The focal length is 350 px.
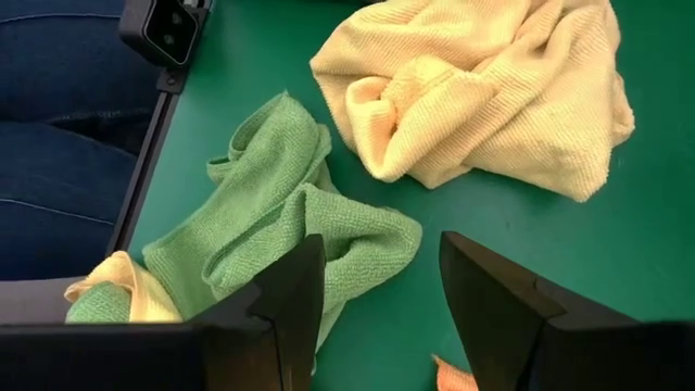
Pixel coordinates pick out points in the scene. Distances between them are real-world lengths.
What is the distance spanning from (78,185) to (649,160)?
571mm

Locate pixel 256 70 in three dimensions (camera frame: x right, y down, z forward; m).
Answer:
(-0.073, -0.102, 0.290)

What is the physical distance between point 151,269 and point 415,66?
20.8 centimetres

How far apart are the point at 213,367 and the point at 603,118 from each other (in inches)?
8.63

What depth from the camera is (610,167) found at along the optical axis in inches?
9.05

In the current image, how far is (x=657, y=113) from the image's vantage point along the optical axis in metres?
0.231

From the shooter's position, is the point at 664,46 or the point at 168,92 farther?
the point at 168,92

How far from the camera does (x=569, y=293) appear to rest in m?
0.067

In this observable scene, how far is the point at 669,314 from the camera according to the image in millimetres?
209

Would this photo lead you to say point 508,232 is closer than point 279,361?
No

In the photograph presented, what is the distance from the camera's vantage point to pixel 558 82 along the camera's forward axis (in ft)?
0.651

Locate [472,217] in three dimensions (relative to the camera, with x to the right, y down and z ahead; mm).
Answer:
(86, 16, 239)

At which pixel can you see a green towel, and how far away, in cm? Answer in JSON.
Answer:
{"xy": [283, 222], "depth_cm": 19.1}

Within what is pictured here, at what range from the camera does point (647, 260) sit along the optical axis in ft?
0.708

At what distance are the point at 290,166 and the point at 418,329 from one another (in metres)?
0.134

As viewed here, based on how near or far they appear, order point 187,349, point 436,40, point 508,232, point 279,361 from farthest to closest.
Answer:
point 508,232
point 436,40
point 279,361
point 187,349

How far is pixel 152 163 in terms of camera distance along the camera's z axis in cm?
28.9

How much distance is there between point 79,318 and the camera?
8.11 inches
